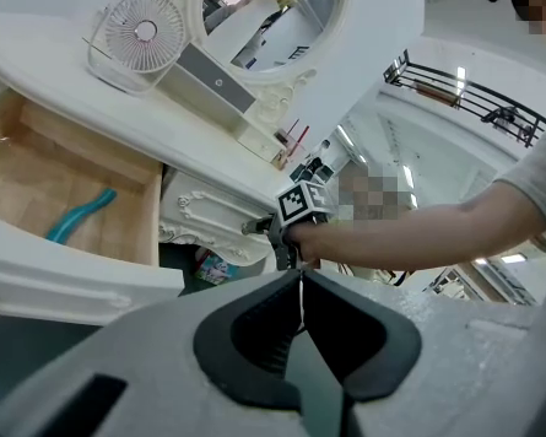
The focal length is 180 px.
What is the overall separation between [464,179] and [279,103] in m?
3.90

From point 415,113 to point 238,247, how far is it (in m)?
3.33

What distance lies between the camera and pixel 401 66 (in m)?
2.44

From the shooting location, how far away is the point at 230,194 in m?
0.39

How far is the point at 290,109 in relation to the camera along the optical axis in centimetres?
69.6

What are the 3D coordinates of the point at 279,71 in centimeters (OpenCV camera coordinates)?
(0.7, -53.9, 55.5)

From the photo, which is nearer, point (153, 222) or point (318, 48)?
point (153, 222)

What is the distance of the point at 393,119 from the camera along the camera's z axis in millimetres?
2691

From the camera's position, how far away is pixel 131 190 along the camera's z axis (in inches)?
13.16

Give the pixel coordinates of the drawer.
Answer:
(19, 170)

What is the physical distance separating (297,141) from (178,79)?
1.604 ft

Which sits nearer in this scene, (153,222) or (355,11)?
(153,222)

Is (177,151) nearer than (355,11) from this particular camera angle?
Yes

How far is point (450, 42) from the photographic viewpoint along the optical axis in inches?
61.09

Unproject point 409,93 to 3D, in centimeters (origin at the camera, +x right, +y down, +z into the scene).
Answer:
(228.0, -204.4, 214.7)

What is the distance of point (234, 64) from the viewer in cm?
50.7

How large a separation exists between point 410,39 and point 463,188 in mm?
3494

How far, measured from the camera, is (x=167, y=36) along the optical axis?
8.70 inches
